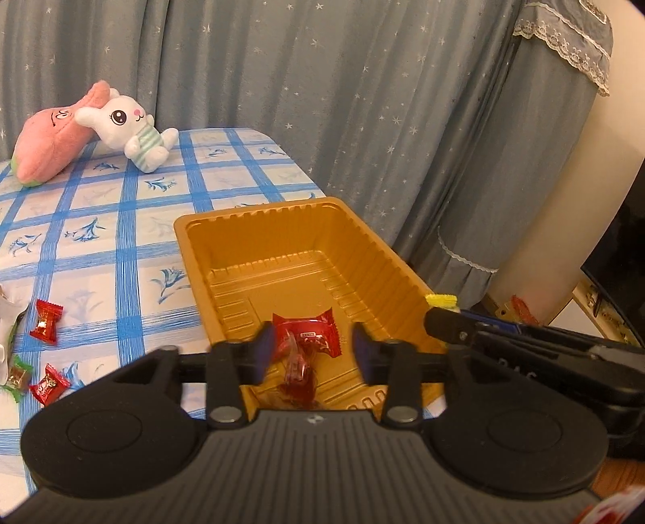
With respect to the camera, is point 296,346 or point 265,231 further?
point 265,231

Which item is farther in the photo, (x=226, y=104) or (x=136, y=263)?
(x=226, y=104)

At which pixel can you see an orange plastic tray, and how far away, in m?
[210, 258], 0.323 m

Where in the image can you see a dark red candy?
[298,375]

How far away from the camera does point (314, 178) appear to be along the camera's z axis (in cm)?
99.1

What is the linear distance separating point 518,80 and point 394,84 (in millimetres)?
481

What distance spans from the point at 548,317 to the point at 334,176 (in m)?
1.23

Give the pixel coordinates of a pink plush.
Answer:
(48, 140)

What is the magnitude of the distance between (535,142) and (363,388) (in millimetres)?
1080

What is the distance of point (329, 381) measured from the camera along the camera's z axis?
261mm

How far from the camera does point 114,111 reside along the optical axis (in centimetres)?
36.2

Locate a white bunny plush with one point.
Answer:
[129,129]

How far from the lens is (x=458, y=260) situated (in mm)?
1183

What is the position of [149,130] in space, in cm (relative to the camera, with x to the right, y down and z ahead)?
(-28.3, -21.4, 42.9)

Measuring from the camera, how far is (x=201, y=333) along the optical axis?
0.883ft

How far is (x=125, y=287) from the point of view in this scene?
0.28m

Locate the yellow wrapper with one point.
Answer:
(441, 300)

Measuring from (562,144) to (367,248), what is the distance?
1.06 meters

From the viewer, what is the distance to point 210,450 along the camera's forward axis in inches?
1.88

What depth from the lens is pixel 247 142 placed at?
0.64 m

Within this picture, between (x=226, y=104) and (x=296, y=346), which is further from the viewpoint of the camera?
(x=226, y=104)

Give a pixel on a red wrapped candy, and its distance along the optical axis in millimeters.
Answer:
(314,333), 262 millimeters

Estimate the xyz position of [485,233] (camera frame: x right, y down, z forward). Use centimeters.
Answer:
(69.5, -9.0, 109.0)
